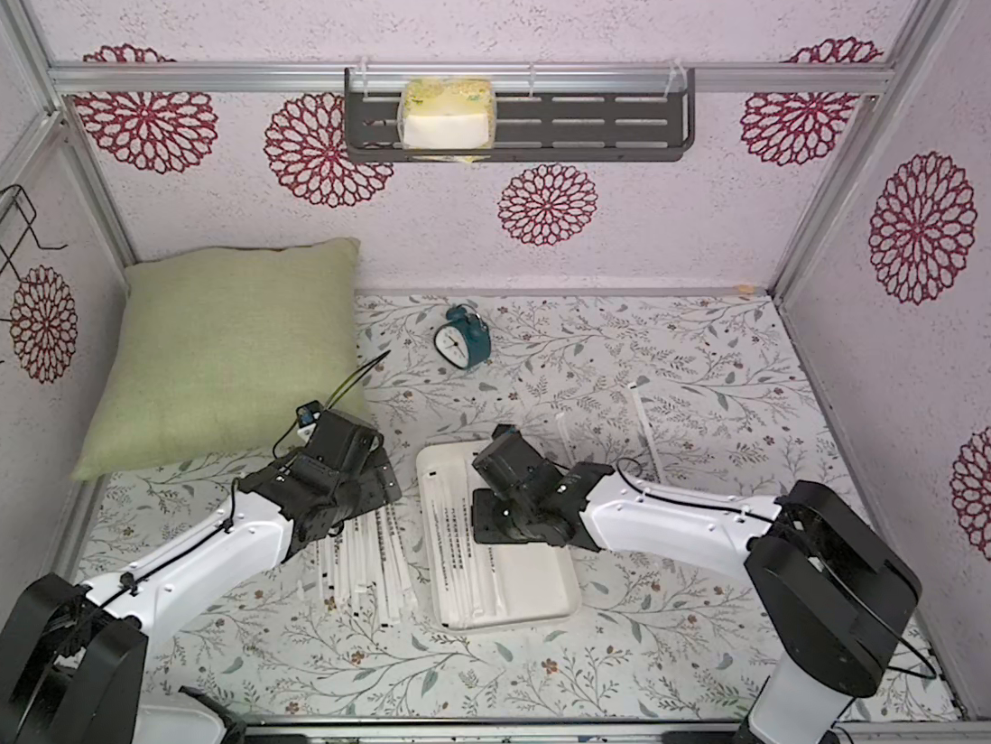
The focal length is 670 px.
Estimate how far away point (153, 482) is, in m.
0.99
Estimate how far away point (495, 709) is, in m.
0.80
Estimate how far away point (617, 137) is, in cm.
95.5
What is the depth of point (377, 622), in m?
0.86
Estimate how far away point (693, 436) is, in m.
1.06
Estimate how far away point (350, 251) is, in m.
1.18
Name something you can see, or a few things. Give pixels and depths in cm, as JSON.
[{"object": "teal alarm clock", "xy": [464, 337], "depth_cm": 108.1}, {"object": "yellow sponge block", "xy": [449, 116], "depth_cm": 92.2}]
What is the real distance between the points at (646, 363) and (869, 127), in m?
0.47
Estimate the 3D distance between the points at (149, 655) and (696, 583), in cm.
70.6
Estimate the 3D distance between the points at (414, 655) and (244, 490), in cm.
37.1
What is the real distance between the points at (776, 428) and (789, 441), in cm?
2.8
